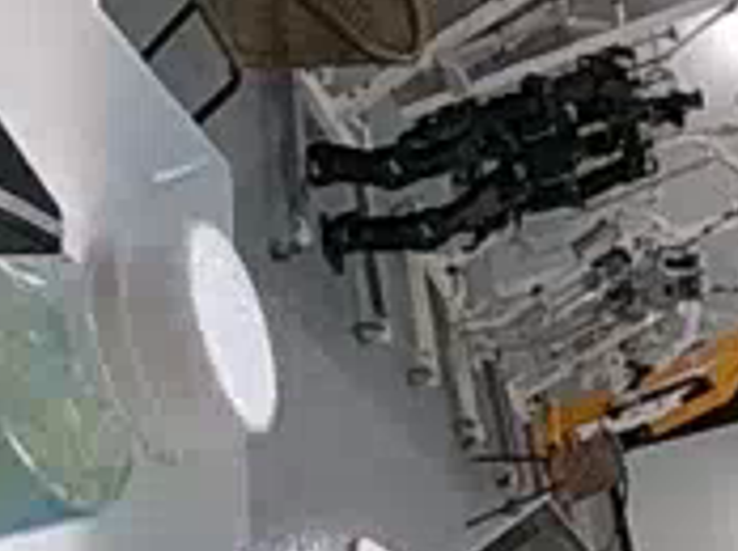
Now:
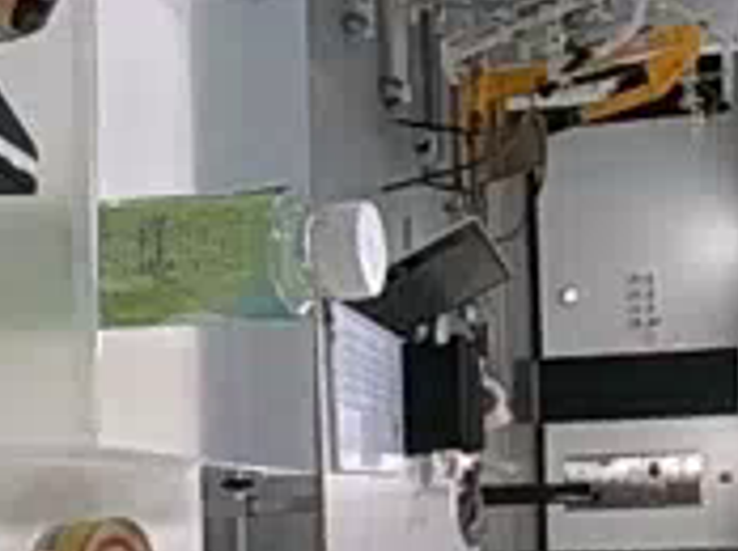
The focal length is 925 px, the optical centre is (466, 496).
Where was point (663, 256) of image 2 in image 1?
out of view
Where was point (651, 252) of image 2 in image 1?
out of view
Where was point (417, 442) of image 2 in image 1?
out of view
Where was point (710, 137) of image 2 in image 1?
out of view
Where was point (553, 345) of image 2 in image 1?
out of view
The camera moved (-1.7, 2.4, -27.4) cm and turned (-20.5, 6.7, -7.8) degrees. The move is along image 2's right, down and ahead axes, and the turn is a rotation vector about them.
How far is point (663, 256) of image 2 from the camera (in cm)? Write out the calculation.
In image 1: out of view, so can't triangulate
Depth by eye ≈ 677.2 cm
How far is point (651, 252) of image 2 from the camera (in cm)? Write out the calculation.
In image 1: out of view, so can't triangulate
Depth by eye ≈ 678.3 cm
